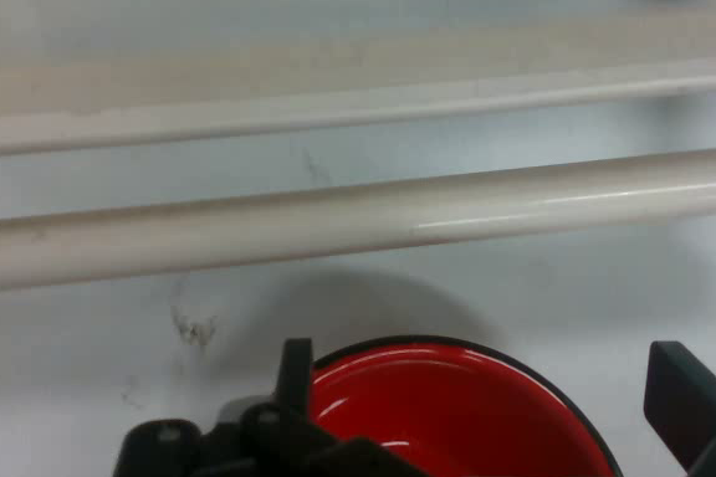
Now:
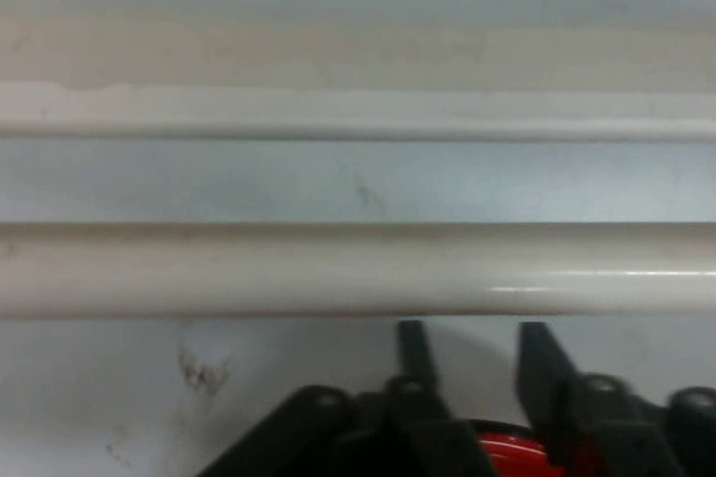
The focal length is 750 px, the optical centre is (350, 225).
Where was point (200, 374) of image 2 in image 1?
[192, 330]
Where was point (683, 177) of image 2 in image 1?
[576, 130]
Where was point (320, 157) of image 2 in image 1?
[273, 143]
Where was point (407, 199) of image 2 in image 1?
[349, 171]
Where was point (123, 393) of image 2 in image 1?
[130, 351]
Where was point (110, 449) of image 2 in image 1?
[124, 397]
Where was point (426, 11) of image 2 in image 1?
[352, 12]
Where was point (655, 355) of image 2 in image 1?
[563, 278]
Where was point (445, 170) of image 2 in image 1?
[379, 144]
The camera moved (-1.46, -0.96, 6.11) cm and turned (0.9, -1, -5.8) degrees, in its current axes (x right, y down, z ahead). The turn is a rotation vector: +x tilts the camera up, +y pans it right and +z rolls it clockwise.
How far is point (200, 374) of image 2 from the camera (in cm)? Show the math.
Match in image 1: (192, 330)
Lens distortion: small
Corrected for the turn = (192, 330) rotated by (-0.9, 1, 5.8) degrees = (195, 326)
Parallax in y = 326 - 374 = -48 px
Pixels from centre = 326 - 225 = 101 px
Depth = (focal length × move down - pixels from centre × move ahead) / parallax = (750 × (-0.96) - 101 × 6.11) / (-48) = (-720 - 617.11) / (-48) = -1337.11 / (-48) = 27.9 cm
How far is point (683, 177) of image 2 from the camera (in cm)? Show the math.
Match in image 1: (576, 130)
Lens distortion: small
Corrected for the turn = (576, 130) rotated by (-0.9, 1, 5.8) degrees = (598, 165)
Parallax in x = 598 - 683 = -85 px
Pixels from centre = 598 - 350 = 248 px
Depth = (focal length × move right - pixels from centre × move ahead) / parallax = (750 × (-1.46) - 248 × 6.11) / (-85) = (-1095 - 1515.28) / (-85) = -2610.28 / (-85) = 30.7 cm
